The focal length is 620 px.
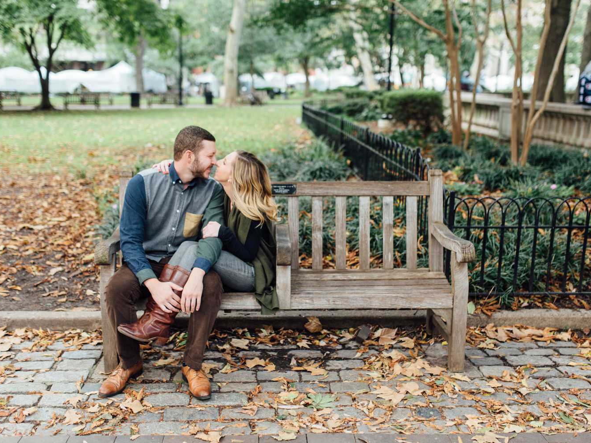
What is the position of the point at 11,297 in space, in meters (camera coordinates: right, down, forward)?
(-2.26, 0.61, 4.99)

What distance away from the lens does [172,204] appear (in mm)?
3922

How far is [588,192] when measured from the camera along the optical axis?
7802mm

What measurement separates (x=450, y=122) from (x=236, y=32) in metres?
20.4

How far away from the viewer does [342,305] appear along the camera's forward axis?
150 inches

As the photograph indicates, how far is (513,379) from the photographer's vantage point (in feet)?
12.4

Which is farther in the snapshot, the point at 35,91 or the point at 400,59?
the point at 35,91

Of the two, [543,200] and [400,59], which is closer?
[543,200]

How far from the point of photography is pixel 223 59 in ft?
176

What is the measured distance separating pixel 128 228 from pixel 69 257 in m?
2.46

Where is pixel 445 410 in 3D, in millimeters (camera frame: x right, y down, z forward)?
(829, 1047, 3420)

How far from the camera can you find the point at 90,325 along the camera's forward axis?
178 inches

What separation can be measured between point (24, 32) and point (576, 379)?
25.8 metres

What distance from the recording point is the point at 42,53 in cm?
6023

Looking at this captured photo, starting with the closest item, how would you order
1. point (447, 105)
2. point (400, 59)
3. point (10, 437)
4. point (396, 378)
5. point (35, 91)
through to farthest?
point (10, 437) < point (396, 378) < point (447, 105) < point (400, 59) < point (35, 91)

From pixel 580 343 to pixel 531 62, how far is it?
42.7m

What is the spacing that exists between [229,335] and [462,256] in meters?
1.77

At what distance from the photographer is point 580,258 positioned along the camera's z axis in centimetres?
544

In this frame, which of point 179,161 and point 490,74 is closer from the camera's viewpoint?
point 179,161

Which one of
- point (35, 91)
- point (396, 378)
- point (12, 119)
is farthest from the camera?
point (35, 91)

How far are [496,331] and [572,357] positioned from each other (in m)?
0.58

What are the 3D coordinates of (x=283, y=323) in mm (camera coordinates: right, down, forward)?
(-88, 755, 4592)

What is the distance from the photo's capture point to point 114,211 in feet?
21.5
